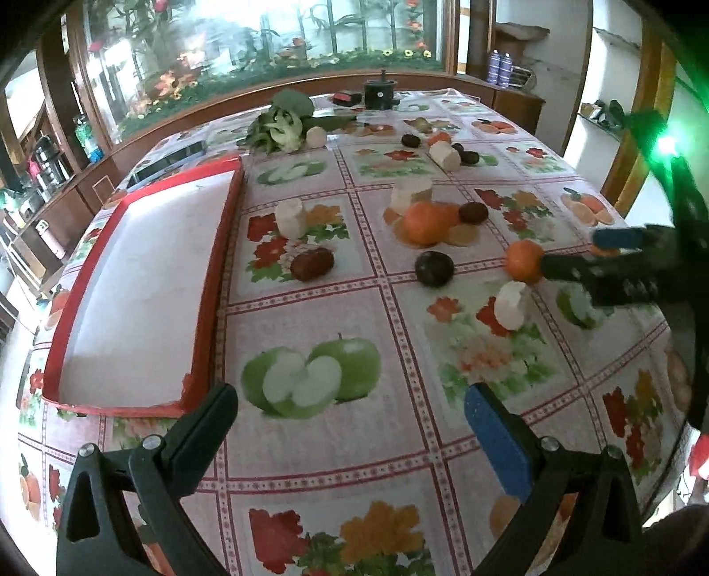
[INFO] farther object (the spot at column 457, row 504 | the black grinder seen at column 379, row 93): The black grinder seen at column 379, row 93.
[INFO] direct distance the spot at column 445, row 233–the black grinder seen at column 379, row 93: 402 mm.
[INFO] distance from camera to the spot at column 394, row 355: 161 mm.
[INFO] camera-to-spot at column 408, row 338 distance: 167 mm.
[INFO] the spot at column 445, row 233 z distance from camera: 203 mm.
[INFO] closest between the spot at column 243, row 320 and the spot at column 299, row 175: The spot at column 243, row 320.
